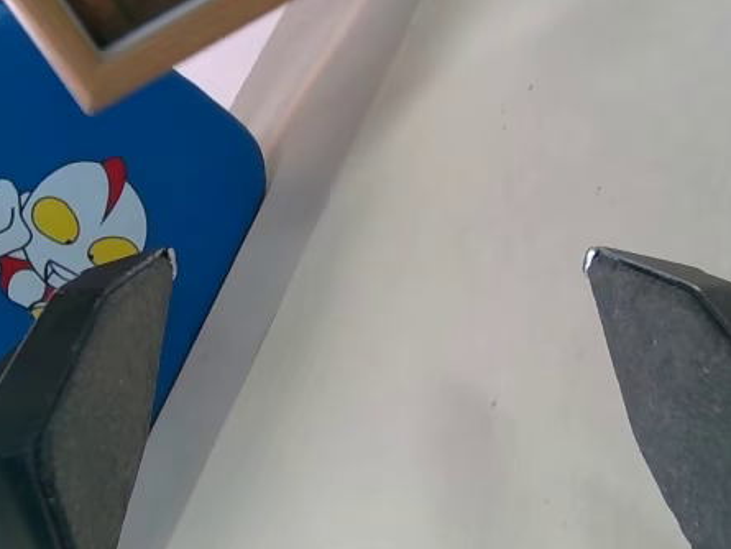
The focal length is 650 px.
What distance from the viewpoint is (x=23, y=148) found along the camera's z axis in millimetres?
262

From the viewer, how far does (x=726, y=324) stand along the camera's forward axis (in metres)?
0.075

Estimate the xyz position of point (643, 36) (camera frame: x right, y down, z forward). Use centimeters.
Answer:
(8.2, -7.1, 19.2)

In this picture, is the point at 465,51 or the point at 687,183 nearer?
the point at 687,183

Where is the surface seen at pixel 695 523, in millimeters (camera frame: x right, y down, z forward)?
(39, 30, 81)

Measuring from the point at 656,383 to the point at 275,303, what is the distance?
213mm

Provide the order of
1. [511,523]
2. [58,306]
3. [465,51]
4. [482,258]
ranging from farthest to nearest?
[465,51]
[482,258]
[511,523]
[58,306]

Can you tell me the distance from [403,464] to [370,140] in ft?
0.559

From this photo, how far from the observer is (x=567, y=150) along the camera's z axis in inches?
7.42

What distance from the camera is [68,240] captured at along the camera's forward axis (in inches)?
10.89

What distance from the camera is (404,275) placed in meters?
0.216

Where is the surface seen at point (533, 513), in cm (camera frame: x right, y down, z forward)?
(3.3, 4.7, 13.1)

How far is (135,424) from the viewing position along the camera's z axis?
84 mm

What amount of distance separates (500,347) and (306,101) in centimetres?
29.6

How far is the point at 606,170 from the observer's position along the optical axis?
6.81 inches

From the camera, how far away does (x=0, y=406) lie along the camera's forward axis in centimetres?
6.2

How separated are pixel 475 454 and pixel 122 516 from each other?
9.2cm

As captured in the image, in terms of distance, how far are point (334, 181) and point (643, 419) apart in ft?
0.762

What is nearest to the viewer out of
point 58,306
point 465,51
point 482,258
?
point 58,306

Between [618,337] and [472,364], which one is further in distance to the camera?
[472,364]

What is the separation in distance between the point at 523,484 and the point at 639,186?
0.256 feet

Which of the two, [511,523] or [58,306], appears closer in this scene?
[58,306]

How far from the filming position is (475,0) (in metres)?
0.290
